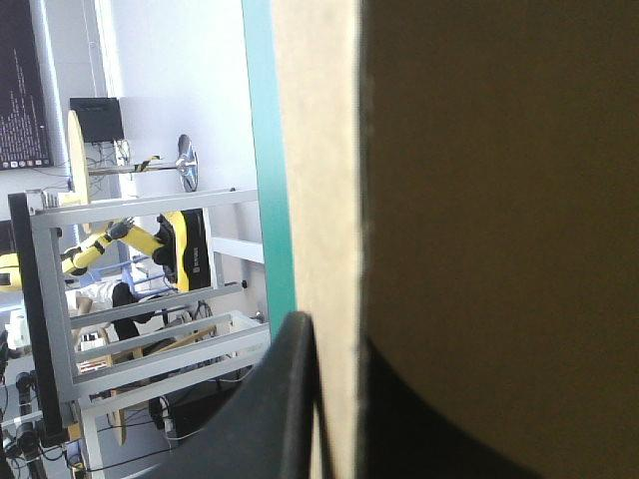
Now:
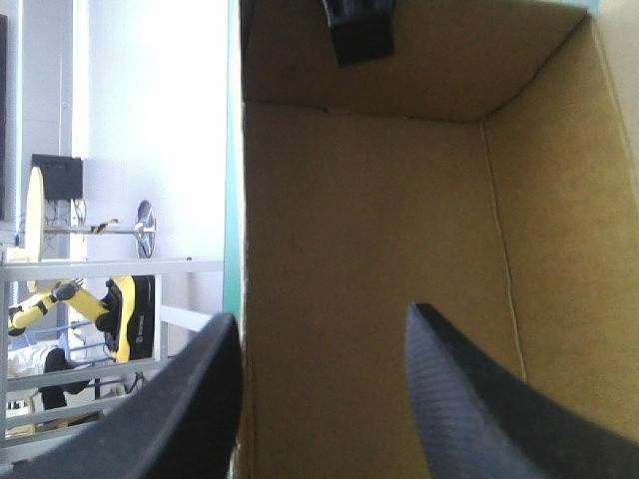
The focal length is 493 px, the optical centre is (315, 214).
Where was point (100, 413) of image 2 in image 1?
[172, 339]
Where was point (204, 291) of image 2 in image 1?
[251, 221]
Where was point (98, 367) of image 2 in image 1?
[162, 298]
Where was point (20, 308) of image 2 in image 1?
[79, 249]
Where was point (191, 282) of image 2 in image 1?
[237, 213]
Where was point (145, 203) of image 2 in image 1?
[183, 137]
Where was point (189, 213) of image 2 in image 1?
[227, 142]
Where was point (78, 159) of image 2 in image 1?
[114, 99]
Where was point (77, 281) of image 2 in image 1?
[128, 220]
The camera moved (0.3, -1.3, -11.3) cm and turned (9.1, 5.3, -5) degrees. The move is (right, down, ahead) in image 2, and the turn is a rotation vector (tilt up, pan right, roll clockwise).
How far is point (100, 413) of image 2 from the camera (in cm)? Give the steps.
In image 1: (172, 339)
Lens distortion: small
Corrected for the turn = (172, 339) rotated by (-9.1, -5.3, 5) degrees = (97, 416)
Shift in x = 97 − 100 = -3 px, too small to triangulate
Depth by eye ≈ 268.6 cm
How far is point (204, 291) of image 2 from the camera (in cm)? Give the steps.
In image 1: (251, 221)
Lens distortion: small
Corrected for the turn = (251, 221) rotated by (-9.1, -5.3, 5) degrees = (199, 293)
Shift in x = 199 − 204 = -5 px, too small to triangulate
Depth by eye ≈ 246.3 cm
